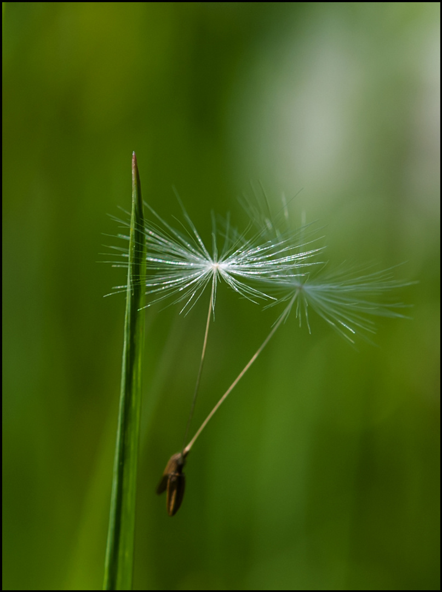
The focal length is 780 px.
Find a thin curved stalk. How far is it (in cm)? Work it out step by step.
Location: (130, 407)
Endpoints: (118, 587), (135, 158)
Apparent span = sqrt((135 - 118)**2 + (587 - 158)**2) = 429 px
Real span ~ 2.1 cm
Depth = focal length * real span / apparent span = 780 * 2.1 / 429 = 3.8 cm
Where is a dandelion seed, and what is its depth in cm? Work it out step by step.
Location: (199, 266)
Endpoints: (114, 263), (316, 263)
Apparent span = 316 - 114 = 202 px
Real span ~ 1.2 cm
Depth = focal length * real span / apparent span = 780 * 1.2 / 202 = 4.6 cm
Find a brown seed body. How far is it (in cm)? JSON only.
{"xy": [173, 483], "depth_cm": 4.2}
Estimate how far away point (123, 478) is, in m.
0.038
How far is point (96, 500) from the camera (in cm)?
5.7
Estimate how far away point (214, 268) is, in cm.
4.6
